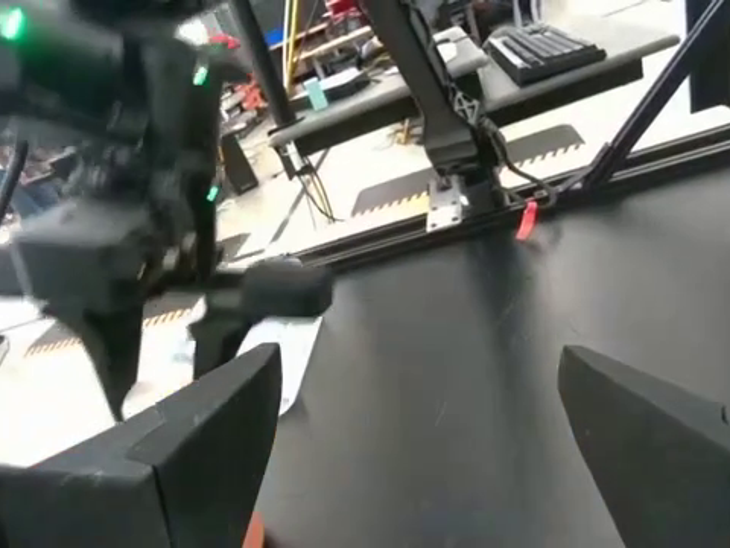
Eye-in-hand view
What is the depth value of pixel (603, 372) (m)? Approx. 0.088 m
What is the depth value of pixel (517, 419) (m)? Approx. 0.385 m
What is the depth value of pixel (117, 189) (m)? Approx. 0.240 m
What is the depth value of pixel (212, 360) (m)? Approx. 0.269 m
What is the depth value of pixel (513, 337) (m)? Approx. 0.464 m
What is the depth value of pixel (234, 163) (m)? Approx. 4.535 m
